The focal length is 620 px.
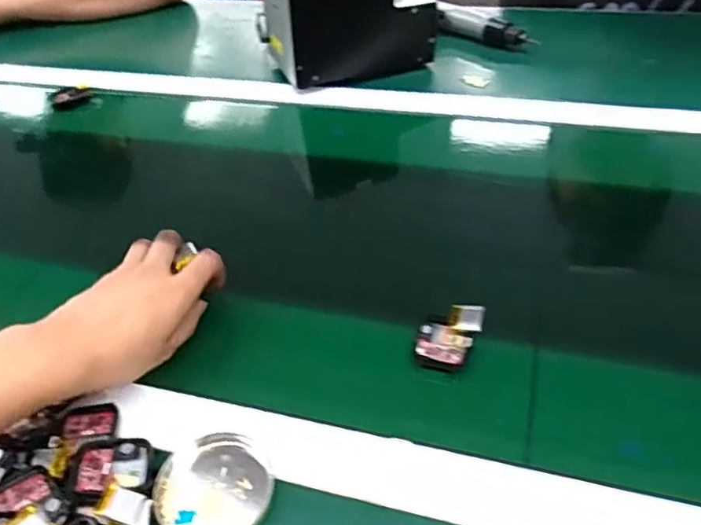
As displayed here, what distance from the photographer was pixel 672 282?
105.9 centimetres

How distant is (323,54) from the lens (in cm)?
70.4

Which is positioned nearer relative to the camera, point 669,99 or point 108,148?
point 669,99

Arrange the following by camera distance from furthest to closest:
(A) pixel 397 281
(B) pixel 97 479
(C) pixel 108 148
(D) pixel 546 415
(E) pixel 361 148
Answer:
(C) pixel 108 148 > (A) pixel 397 281 > (E) pixel 361 148 > (D) pixel 546 415 > (B) pixel 97 479

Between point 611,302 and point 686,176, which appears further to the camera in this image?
point 611,302

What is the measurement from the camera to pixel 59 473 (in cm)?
35.7

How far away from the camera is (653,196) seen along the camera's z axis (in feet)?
3.07

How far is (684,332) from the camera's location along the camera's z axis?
1054mm

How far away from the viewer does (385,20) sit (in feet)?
2.32

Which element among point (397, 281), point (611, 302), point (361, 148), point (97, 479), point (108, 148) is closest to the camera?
point (97, 479)

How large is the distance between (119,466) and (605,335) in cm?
98.1

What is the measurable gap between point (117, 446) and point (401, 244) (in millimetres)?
584

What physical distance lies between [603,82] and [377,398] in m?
0.75

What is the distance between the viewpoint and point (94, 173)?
1331 mm

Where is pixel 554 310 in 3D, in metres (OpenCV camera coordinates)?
(0.384, 0.091, 1.177)

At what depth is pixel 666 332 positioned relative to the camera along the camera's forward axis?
1073 mm

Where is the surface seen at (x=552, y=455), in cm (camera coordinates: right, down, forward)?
(11.9, 11.3, 37.0)

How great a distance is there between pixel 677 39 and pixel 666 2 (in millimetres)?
60

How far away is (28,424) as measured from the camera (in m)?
0.38

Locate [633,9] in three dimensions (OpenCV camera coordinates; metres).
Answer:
(0.410, -0.367, 0.899)

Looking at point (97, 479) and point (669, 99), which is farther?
point (669, 99)

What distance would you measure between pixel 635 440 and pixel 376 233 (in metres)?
0.55

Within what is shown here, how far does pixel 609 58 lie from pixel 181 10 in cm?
71.1
